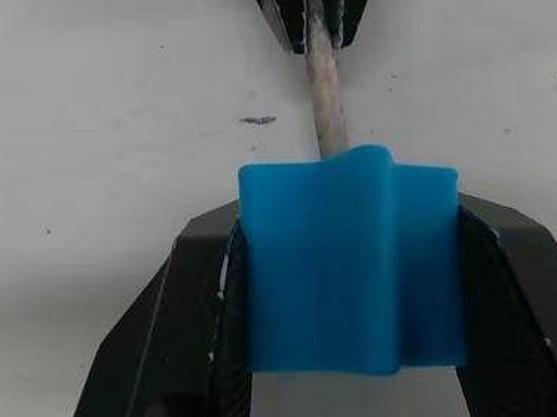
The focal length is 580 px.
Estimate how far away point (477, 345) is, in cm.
7.5
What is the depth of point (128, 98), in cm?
10.8
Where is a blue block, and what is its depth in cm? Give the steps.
Position in the image: (351, 235)
Endpoints: (346, 154), (356, 372)
Apparent size = sqrt((356 - 346)**2 + (372 - 154)**2) = 218 px
Physical size ~ 2.8 cm
Distance = focal length * physical size / apparent size = 580 * 2.8 / 218 = 7.4 cm
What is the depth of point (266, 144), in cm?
10.6
